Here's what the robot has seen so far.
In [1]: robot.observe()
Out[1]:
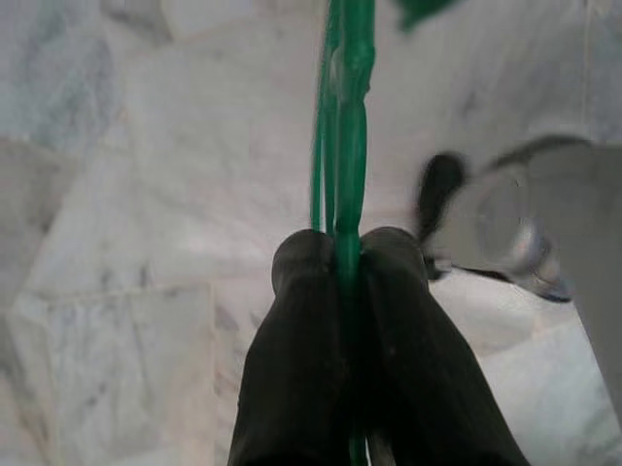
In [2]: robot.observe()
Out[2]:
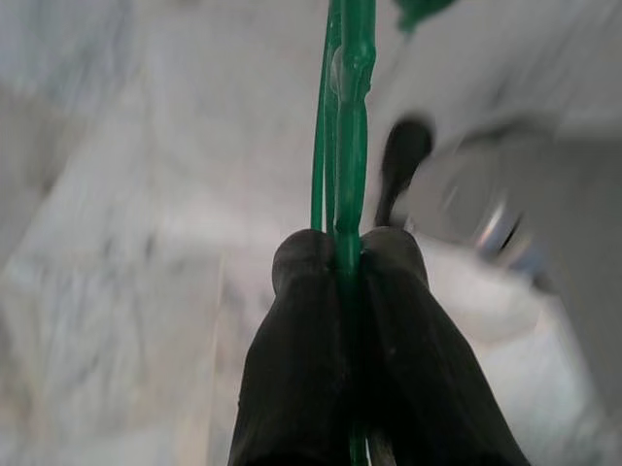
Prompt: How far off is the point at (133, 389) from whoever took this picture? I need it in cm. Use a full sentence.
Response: Looking through the camera, the point at (133, 389) is about 70.9 centimetres away.

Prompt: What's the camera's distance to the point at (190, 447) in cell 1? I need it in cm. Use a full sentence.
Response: The point at (190, 447) in cell 1 has a depth from the camera of 73.6 centimetres.

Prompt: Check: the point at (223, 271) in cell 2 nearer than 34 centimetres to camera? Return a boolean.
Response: False

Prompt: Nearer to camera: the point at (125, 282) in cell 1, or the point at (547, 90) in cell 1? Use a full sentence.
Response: Looking at the point at (125, 282) in cell 1 and the point at (547, 90) in cell 1, the camera sits closer to the point at (547, 90) in cell 1.

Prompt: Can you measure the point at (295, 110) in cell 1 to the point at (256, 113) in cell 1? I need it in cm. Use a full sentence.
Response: The point at (295, 110) in cell 1 and the point at (256, 113) in cell 1 sit about 6.1 centimetres from each other.

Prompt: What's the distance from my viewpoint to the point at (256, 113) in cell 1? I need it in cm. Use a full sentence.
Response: The point at (256, 113) in cell 1 appears at a camera distance of 59.1 centimetres.

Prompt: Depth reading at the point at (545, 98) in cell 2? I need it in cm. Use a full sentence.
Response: Along the camera's viewing axis, the point at (545, 98) in cell 2 is 57.5 centimetres out.

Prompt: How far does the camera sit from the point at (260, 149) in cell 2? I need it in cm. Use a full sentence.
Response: As far as I can tell, the point at (260, 149) in cell 2 is 60.1 centimetres from the camera.

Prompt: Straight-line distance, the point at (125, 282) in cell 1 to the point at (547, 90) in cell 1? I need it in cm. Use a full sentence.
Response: A straight line from the point at (125, 282) in cell 1 to the point at (547, 90) in cell 1 would be 72.4 centimetres long.

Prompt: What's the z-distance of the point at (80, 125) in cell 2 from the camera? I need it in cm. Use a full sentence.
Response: The point at (80, 125) in cell 2 is at a depth of 59.9 centimetres.

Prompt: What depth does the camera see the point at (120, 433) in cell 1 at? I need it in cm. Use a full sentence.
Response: Along the camera's viewing axis, the point at (120, 433) in cell 1 is 74.5 centimetres out.

